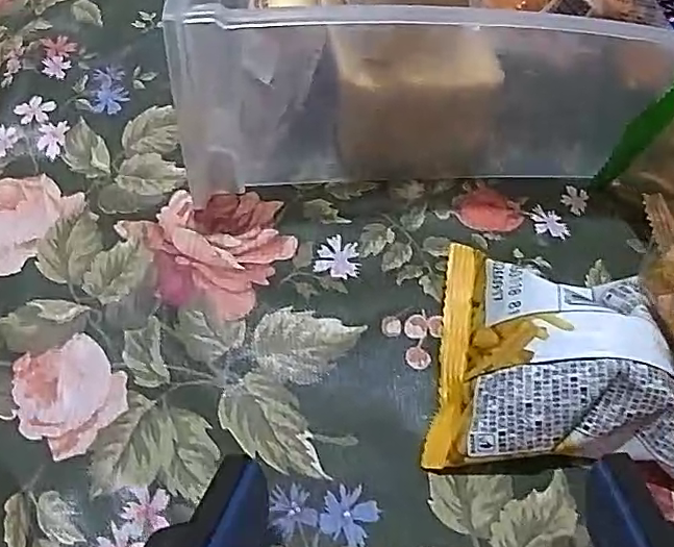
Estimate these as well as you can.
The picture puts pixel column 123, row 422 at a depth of 0.155 m.
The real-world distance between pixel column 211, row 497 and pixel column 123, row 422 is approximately 0.062 m.
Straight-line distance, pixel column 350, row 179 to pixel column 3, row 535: 0.154 m.
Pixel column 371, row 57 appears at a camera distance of 0.171 m.
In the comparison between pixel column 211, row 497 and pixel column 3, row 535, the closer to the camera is pixel column 211, row 497.
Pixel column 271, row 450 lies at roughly 0.157 m from the camera.
